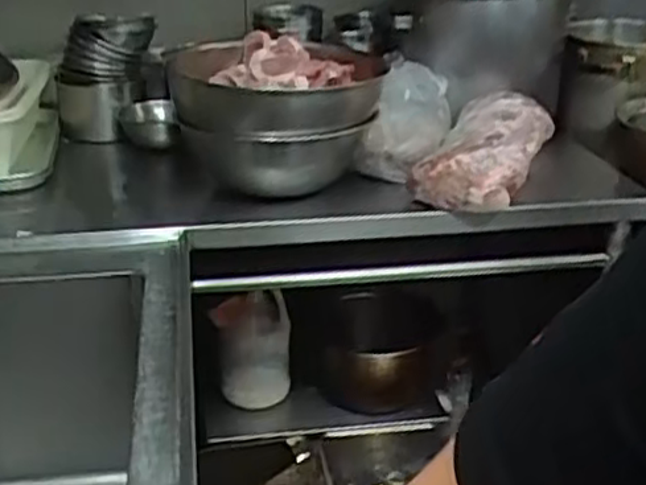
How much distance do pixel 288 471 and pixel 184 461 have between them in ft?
2.48

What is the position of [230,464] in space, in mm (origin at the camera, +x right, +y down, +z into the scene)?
(-170, 407, 1524)

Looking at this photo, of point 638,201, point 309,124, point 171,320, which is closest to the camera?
point 171,320

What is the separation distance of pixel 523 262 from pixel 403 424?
40.9 cm

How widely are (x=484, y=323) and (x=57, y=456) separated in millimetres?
999

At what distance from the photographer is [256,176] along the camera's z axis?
1354mm

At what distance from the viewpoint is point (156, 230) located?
1.28 metres

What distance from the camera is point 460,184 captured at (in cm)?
131.5

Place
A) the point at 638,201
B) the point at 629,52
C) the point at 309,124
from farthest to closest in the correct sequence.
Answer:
1. the point at 629,52
2. the point at 638,201
3. the point at 309,124

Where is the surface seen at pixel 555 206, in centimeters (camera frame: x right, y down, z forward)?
(38.1, -5.9, 139.7)

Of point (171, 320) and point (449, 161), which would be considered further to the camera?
point (449, 161)

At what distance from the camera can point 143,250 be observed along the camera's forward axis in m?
1.26

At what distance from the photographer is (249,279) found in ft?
4.52

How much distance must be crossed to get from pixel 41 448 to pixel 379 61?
904mm

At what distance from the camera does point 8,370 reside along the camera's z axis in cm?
120.3

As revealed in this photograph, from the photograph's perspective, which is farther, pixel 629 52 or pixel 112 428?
pixel 629 52

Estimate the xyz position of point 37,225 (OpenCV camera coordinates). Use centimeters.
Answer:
(-44.1, -2.7, 126.5)

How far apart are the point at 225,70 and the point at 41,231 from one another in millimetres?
433

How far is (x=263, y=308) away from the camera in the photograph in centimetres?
162.1

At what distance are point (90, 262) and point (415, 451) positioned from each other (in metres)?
0.72

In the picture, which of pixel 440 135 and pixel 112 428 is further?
pixel 440 135

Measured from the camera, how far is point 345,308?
68.21 inches

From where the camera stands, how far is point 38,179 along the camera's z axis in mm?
1452
